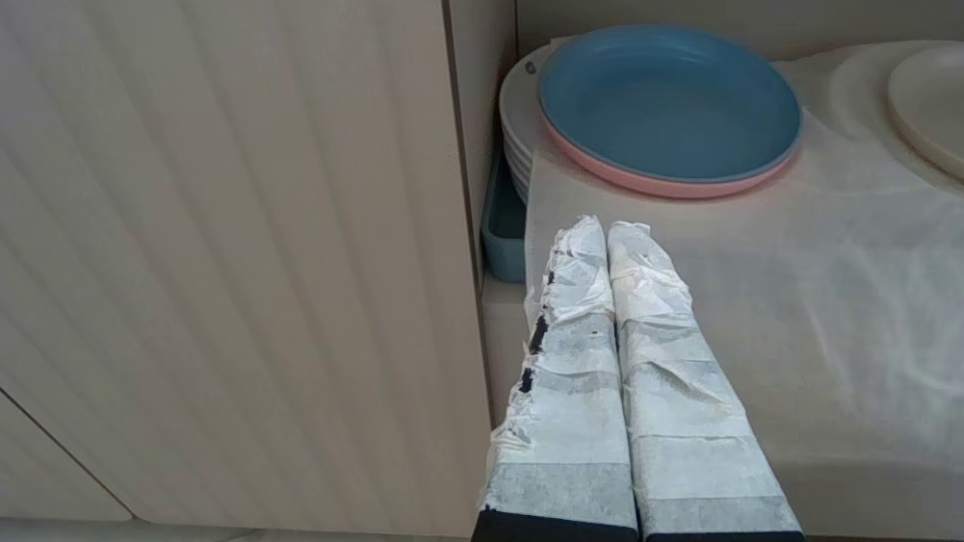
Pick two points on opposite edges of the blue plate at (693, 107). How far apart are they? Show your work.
Actual size ≈ 18.8 cm
Edge pixels: (540, 79), (801, 127)
Size in pixels = √((801 − 540)² + (127 − 79)²) = 265 px
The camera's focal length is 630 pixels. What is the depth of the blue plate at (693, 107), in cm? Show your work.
Depth = focal length × actual size ÷ size in pixels = 630 × 18.8 ÷ 265 = 44.7 cm
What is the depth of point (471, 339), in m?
0.417
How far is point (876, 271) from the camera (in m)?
0.403
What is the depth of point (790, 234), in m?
0.404
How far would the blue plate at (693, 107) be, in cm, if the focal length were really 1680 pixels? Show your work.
Depth = focal length × actual size ÷ size in pixels = 1680 × 18.8 ÷ 265 = 119.2 cm
